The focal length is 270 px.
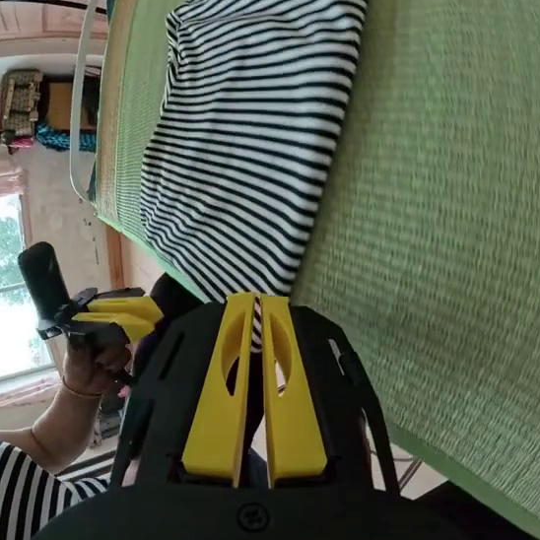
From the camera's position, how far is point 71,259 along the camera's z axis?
9.304 ft

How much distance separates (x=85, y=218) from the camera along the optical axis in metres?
2.78

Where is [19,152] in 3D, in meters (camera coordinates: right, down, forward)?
(-2.507, -1.323, 1.954)

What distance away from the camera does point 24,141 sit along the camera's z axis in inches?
62.88

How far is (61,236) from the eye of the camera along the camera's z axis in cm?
265.2

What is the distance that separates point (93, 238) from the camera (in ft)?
9.66

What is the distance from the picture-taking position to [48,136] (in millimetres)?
1823

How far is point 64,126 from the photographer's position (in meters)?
1.82

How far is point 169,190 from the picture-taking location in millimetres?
378

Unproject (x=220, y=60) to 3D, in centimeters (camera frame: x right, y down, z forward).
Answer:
(-5.3, -25.3, 27.7)

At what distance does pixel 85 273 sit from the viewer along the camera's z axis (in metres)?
3.03
